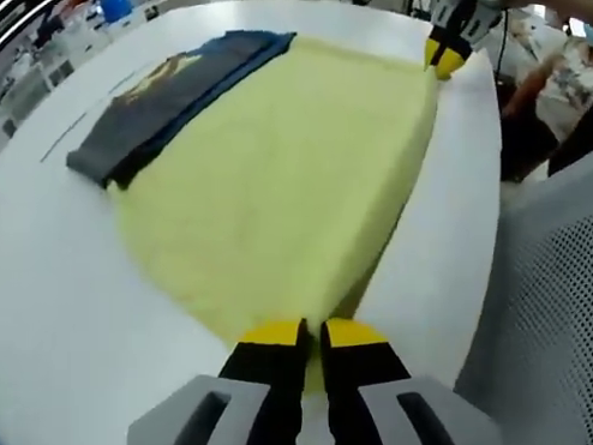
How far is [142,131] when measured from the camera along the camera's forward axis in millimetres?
220

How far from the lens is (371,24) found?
14.58 inches

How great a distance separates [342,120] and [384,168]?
0.222ft

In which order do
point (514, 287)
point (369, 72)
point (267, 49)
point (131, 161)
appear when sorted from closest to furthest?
point (514, 287) < point (131, 161) < point (369, 72) < point (267, 49)

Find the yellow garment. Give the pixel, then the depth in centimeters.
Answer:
[289, 180], 18.4 centimeters

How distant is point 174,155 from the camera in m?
0.205

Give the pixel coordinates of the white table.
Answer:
(49, 288)

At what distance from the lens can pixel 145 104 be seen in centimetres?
25.6

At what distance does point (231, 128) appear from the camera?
0.715 feet

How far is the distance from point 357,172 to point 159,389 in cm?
20.5

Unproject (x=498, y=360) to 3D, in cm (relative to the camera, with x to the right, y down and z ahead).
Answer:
(12.6, 9.1, 10.5)

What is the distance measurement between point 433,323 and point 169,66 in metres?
0.456

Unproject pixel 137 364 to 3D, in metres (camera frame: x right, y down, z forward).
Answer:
(-0.106, 0.094, 0.124)

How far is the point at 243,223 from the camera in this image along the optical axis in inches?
6.63

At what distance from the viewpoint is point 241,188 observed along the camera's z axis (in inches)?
7.18

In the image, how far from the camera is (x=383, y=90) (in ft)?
0.781

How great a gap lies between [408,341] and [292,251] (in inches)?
3.51

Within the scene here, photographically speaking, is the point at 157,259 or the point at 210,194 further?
the point at 210,194

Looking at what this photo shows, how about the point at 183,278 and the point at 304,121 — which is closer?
the point at 183,278
